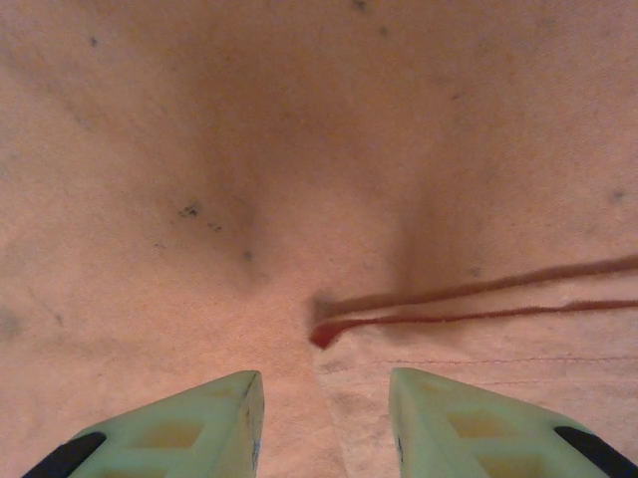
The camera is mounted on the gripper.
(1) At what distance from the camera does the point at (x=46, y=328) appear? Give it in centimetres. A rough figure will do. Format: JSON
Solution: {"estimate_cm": 14}
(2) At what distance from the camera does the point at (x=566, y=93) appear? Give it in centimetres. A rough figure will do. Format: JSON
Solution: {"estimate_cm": 8}
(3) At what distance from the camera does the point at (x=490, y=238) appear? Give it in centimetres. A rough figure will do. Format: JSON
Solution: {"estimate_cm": 10}
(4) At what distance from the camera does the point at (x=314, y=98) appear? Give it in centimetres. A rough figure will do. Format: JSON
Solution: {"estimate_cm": 9}
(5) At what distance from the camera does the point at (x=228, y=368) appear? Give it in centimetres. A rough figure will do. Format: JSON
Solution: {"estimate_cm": 13}
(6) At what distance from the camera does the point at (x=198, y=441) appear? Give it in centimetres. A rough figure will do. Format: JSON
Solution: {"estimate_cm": 6}
